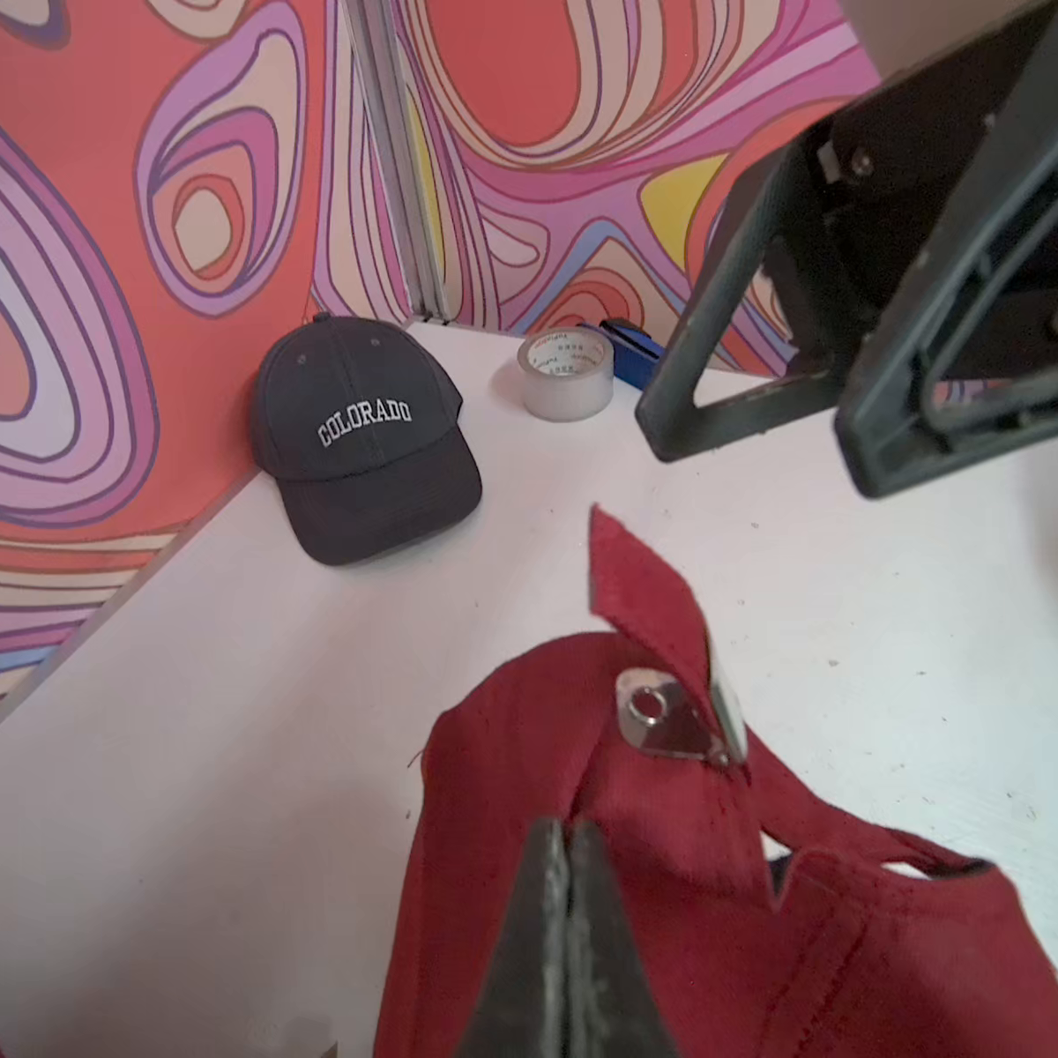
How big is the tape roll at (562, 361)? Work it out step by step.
True size ~ 8.9 cm
Edges: (523, 375), (613, 375)
Size in pixels = 613 - 523 = 90 px
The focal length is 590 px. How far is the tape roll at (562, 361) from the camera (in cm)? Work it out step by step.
Distance = focal length * true size / size in pixels = 590 * 8.9 / 90 = 58.3 cm
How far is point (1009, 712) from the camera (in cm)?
36.9
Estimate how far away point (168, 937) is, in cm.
31.2
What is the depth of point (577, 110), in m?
0.605
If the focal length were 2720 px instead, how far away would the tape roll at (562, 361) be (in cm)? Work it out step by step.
Distance = focal length * true size / size in pixels = 2720 * 8.9 / 90 = 269.0 cm
